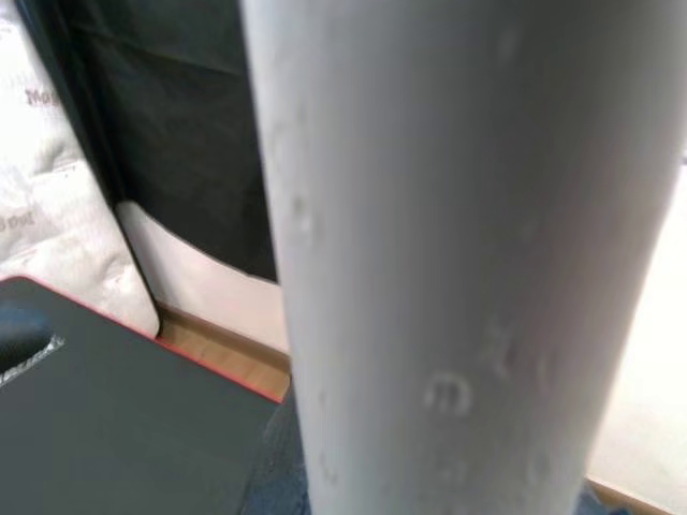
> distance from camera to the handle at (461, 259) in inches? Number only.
2.4
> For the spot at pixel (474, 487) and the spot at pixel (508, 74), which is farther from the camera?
spot at pixel (474, 487)
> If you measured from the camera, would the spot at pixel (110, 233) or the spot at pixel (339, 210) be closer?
spot at pixel (339, 210)
